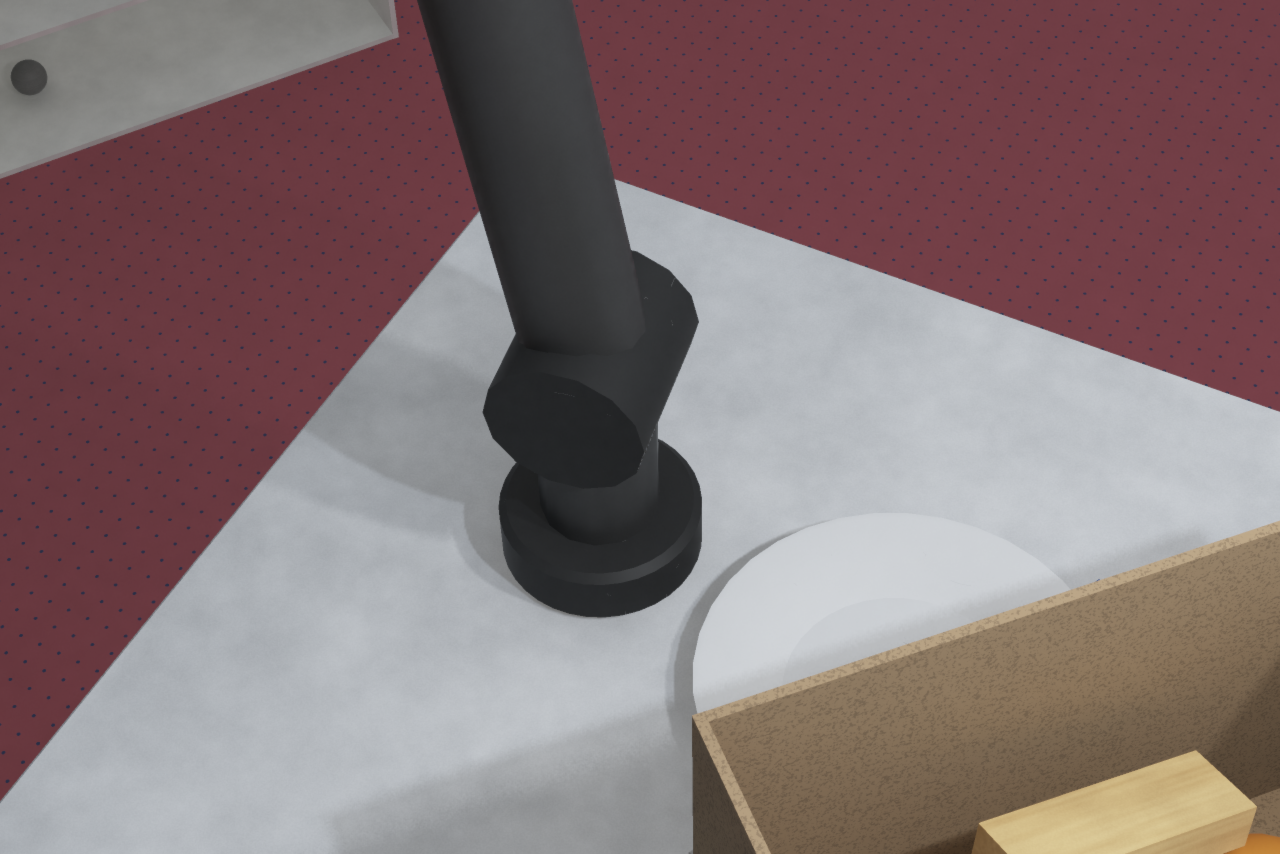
Next: the surface at (845, 831) or the surface at (941, 545), which is closer to the camera?
The surface at (845, 831), by the look of it.
Next: the surface at (254, 87) or the surface at (661, 543), which is closer to the camera?
The surface at (661, 543), by the look of it.
How far away from the viewer does the surface at (967, 505) sit?
Approximately 116.7 centimetres.
How far is the surface at (722, 611) from me, looking through this camera?
The camera is 110.6 centimetres from the surface at (722, 611).
For this image, determine the depth of the surface at (579, 571).
About 110.1 centimetres from the camera.
